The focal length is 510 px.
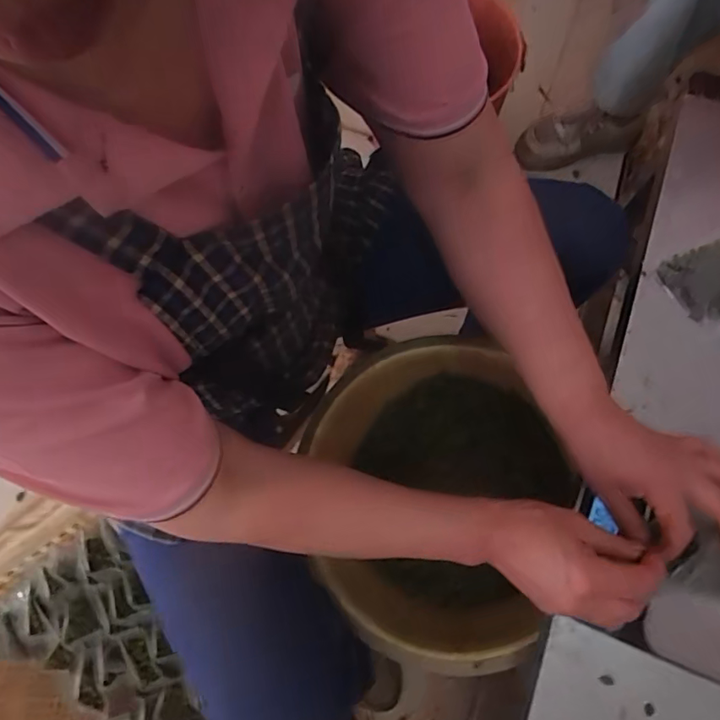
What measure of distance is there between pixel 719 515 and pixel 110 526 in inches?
26.60

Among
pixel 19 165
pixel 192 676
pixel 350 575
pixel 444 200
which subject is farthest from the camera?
pixel 350 575

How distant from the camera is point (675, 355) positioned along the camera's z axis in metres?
0.525

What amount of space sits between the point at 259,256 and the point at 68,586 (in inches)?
22.21

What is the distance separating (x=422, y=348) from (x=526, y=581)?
1.020 ft

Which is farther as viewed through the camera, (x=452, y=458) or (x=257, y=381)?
(x=452, y=458)

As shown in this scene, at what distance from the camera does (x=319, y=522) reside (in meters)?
0.364

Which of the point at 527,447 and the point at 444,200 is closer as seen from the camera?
the point at 444,200

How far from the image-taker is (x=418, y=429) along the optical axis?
69.3 centimetres

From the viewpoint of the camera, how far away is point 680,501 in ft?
1.234

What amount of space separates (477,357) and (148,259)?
46.9cm

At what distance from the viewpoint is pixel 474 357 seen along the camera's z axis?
64.7cm

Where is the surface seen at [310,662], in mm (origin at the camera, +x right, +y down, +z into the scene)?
(-46, 281, 471)

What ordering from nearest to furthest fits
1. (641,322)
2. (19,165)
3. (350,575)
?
(19,165), (641,322), (350,575)

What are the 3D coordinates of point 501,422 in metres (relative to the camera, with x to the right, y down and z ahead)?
(0.182, 0.081, 0.655)

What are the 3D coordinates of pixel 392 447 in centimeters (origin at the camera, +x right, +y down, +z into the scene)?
(4.5, 12.1, 70.6)

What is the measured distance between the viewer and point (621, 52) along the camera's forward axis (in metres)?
0.864

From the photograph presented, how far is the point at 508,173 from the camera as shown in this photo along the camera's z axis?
0.394 metres

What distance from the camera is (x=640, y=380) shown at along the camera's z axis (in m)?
0.515

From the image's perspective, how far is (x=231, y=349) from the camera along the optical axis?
42.2cm

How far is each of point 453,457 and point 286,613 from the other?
0.969 ft

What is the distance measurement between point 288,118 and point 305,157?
2.9 cm

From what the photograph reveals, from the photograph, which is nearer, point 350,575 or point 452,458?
point 350,575
